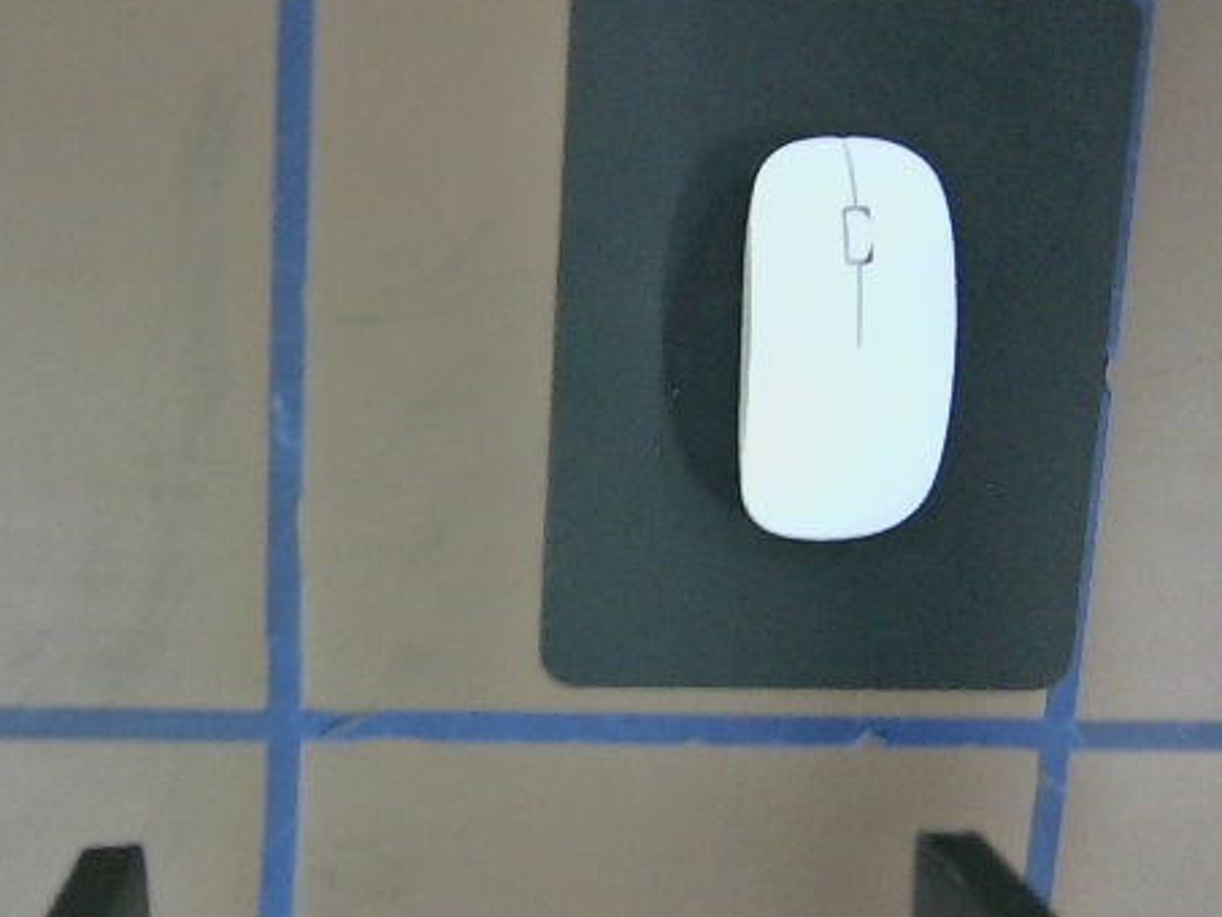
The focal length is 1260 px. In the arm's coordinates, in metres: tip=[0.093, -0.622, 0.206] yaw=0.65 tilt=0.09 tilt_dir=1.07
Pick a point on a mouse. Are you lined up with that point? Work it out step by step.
Mouse: at (850, 334)
Spot straight below the gripper: (416, 563)
Offset right in the picture ~ 0.116 m
Offset up in the picture ~ 0.064 m
Picture right, in the arm's axes = (cos(yaw), sin(yaw)) = (cos(0.65), sin(0.65)) = (0.796, 0.605)
Picture up, in the arm's axes = (-sin(yaw), cos(yaw)) = (-0.605, 0.796)
Move = offset right * picture right + offset up * picture up = 0.116 * (0.796, 0.605) + 0.064 * (-0.605, 0.796) = (0.054, 0.121) m
Goal = tip + move = (0.093, -0.622) + (0.054, 0.121) = (0.147, -0.501) m
Distance to move = sqrt(0.054**2 + 0.121**2) = 0.133 m
Lined up (within 0.02 m)? 0.133 >= 0.02, so no
